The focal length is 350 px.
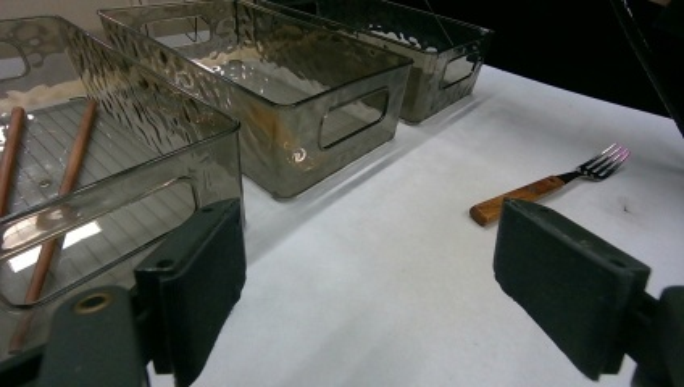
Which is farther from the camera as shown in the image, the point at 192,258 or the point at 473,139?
the point at 473,139

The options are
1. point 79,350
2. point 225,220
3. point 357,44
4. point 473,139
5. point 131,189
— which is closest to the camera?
point 79,350

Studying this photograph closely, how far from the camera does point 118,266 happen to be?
165 millimetres

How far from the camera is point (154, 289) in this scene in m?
0.063

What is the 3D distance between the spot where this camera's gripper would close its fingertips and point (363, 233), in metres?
0.130

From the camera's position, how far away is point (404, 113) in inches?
14.57

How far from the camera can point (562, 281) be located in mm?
77

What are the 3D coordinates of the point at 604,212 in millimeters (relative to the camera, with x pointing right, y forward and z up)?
(217, 288, -15)

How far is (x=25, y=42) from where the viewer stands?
298 mm

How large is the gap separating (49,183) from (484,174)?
341 millimetres

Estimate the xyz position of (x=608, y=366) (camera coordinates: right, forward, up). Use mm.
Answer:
(54, 71, -35)

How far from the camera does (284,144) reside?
0.228 meters

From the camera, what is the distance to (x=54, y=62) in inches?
12.55

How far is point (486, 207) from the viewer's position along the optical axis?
0.858ft

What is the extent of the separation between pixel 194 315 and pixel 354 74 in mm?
316

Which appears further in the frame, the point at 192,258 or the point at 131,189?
the point at 131,189

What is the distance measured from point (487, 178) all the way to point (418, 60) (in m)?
0.128

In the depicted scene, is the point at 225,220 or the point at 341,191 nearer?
the point at 225,220

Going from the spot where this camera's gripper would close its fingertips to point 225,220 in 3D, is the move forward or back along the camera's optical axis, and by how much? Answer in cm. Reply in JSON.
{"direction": "back", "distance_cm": 2.8}

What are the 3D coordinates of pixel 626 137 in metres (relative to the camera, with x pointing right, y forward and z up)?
(0.332, 0.404, 0.065)

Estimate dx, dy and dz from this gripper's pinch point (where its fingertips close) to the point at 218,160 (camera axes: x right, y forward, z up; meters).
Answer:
(-0.075, 0.071, 0.025)

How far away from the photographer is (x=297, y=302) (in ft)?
0.638

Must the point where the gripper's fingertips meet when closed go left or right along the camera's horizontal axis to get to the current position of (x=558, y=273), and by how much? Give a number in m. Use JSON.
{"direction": "right", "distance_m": 0.039}

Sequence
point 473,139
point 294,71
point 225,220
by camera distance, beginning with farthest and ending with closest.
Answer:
point 294,71
point 473,139
point 225,220

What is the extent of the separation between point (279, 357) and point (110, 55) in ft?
0.831

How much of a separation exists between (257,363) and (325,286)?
5.6cm

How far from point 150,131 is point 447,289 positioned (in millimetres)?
246
